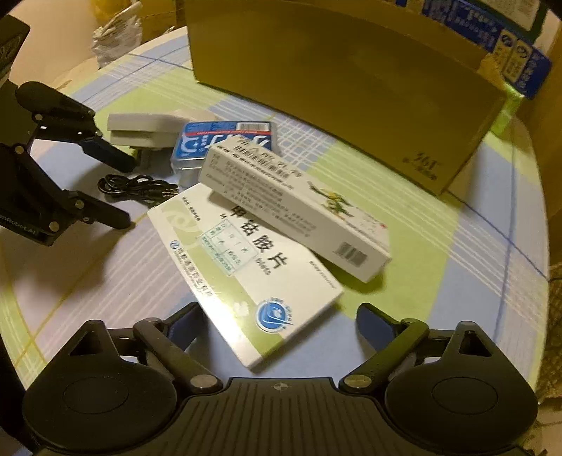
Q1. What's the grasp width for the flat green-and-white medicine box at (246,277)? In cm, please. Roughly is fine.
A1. 6

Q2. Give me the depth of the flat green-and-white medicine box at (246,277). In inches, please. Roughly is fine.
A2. 6

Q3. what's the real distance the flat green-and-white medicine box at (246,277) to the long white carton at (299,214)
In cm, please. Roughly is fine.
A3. 5

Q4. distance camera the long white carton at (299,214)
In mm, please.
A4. 148

